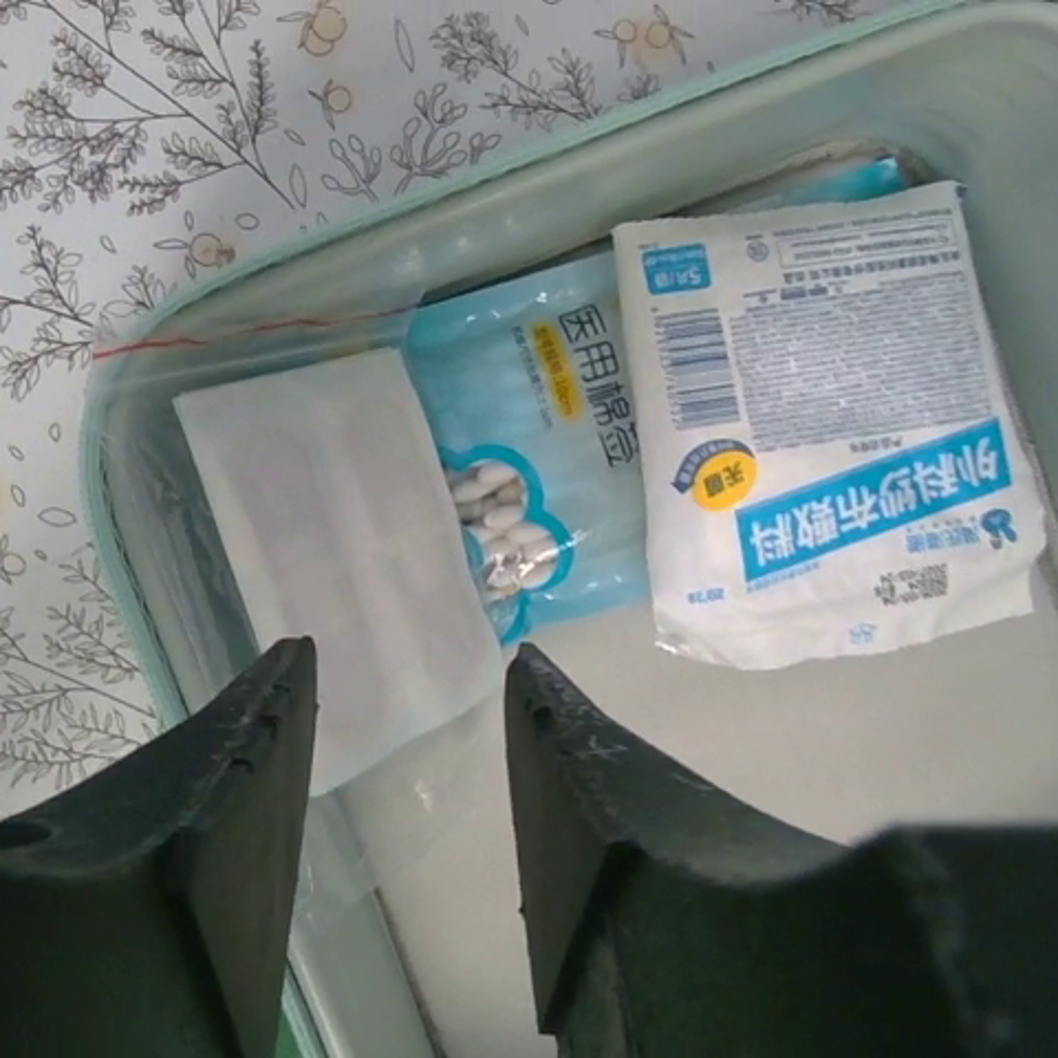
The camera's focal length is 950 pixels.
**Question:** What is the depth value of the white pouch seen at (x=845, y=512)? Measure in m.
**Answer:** It's roughly 0.221 m from the lens.

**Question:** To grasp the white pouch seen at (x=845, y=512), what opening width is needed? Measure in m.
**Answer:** It measures about 0.090 m.

